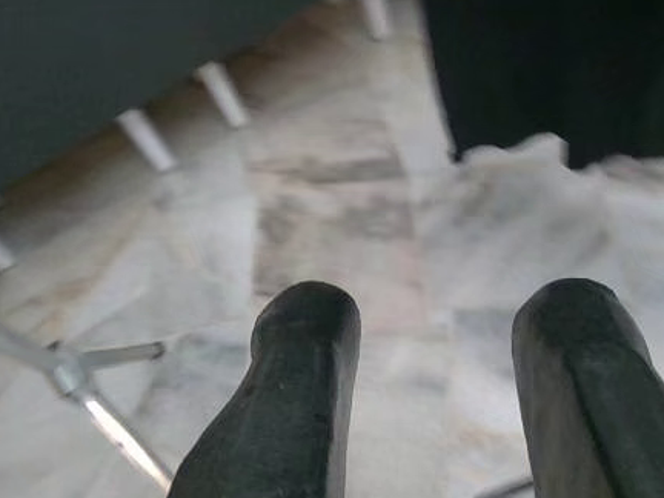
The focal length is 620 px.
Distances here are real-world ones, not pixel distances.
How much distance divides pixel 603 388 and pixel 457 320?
0.895 metres

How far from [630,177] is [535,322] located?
102.2 cm

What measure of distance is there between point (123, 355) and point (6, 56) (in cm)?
51.1

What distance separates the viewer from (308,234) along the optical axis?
45.67 inches

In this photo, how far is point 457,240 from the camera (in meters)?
1.035

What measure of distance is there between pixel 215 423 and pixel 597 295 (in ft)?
0.188

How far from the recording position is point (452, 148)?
0.943 metres

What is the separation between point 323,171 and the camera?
4.098ft

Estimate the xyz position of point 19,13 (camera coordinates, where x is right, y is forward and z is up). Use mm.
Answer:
(-475, 1014, 358)

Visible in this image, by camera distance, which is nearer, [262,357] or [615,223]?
[262,357]

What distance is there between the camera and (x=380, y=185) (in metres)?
1.173

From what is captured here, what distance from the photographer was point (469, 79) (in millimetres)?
835

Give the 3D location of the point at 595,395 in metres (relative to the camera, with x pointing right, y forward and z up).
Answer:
(0.030, 0.068, -0.017)

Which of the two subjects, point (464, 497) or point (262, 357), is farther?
point (464, 497)

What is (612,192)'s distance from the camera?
38.95 inches

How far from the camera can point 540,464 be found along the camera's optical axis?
8.8 cm

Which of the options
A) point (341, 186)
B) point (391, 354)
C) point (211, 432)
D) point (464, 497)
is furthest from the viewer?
point (341, 186)

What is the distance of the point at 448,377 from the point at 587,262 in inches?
11.09

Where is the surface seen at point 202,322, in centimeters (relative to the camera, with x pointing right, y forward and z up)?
(-22.8, 111.4, -13.0)

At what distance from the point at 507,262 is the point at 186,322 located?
1.867 feet

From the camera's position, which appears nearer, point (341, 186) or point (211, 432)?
point (211, 432)

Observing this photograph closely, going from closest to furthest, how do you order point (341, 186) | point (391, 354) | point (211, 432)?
point (211, 432), point (391, 354), point (341, 186)

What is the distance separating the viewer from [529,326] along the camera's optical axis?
9.7 cm
